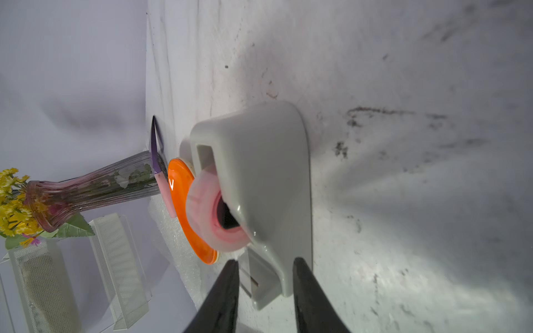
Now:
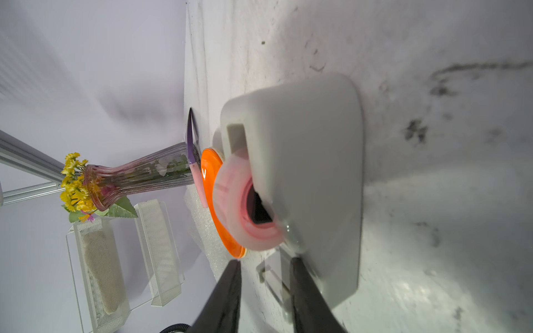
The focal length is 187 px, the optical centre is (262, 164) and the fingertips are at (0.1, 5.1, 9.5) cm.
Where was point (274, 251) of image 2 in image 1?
[243, 251]
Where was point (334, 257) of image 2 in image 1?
[292, 249]
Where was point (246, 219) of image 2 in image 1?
[217, 226]
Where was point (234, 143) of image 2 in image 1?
[203, 161]
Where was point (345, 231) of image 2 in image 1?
[299, 227]
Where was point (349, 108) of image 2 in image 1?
[295, 131]
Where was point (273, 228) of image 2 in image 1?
[241, 231]
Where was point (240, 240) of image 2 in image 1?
[213, 244]
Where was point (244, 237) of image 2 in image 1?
[216, 242]
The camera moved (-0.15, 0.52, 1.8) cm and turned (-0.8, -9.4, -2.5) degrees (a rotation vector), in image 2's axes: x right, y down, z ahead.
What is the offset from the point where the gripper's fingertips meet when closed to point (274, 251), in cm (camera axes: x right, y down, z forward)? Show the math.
In image 1: (243, 251)
Lens distortion: small
Without the rotation = (243, 251) rotated by (0.8, 9.4, 2.5) degrees = (270, 247)
Parallax in x = 270 − 274 = -4 px, too small to triangulate
Estimated depth ≈ 12.9 cm
Right of the camera ≈ 0.8 cm
Down from the camera ≈ 5.6 cm
Offset = (right, down, depth) − fingertips = (0.8, 5.6, 12.9) − (0.1, 5.1, 9.5) = (0.7, 0.5, 3.4) cm
Is that point where the fingertips would close? no
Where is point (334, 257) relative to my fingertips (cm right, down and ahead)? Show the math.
In image 1: (292, 249)
Lens distortion: small
Without the rotation = (292, 249) rotated by (0.8, 9.4, 2.5) degrees = (320, 251)
Parallax in x = 320 − 334 = -14 px
Pixels from centre = 320 − 262 = 58 px
Depth = (focal length × move right − pixels from centre × move ahead) / parallax = (187 × (-0.15) − 58 × 1.8) / (-14) = (-28.05 − 104.4) / (-14) = -132.45 / (-14) = 9.5 cm
Right of the camera ≈ 3.6 cm
Down from the camera ≈ 4.4 cm
Offset = (right, down, depth) − fingertips = (3.6, 4.4, 9.5) − (0.1, 5.1, 9.5) = (3.5, -0.7, 0.0) cm
Is that point where the fingertips would close? maybe
